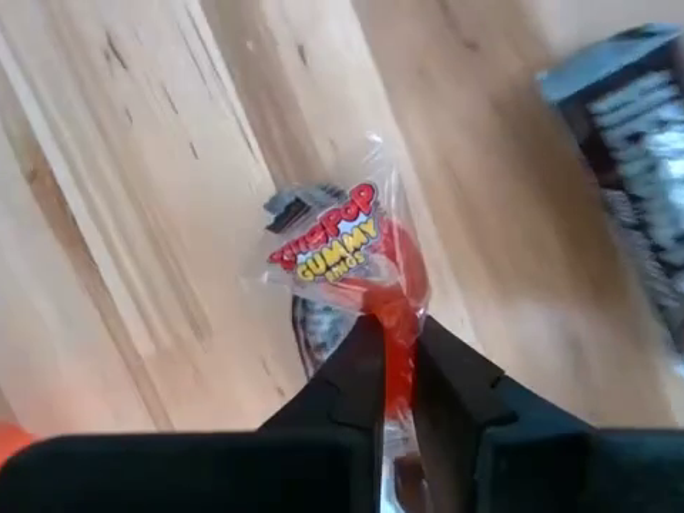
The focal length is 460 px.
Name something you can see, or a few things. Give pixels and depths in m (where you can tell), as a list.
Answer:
- dark bar (670, 271): 0.103 m
- red-and-clear gummy candy (337, 244)

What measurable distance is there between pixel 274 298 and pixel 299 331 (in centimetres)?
1.5

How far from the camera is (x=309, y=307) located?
141 millimetres

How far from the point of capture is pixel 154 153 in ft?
0.52

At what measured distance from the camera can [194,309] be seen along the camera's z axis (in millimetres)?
169

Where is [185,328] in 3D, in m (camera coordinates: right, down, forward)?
(-0.058, 0.027, 0.173)

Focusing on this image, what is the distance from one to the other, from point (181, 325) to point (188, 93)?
3.24 inches

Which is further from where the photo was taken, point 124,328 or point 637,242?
point 124,328

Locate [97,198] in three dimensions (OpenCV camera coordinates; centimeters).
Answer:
(-8.9, -2.1, 17.1)

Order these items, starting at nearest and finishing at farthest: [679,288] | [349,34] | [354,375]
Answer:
[354,375] < [679,288] < [349,34]

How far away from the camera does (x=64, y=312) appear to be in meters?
0.19

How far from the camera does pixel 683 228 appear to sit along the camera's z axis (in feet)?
0.32

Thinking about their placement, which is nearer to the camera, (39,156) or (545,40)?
(545,40)

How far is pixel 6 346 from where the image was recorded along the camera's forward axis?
21.2 cm

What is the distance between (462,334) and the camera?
136mm

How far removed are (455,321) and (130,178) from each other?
12.1 centimetres

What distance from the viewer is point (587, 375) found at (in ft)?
0.41

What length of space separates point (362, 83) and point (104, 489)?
0.378ft
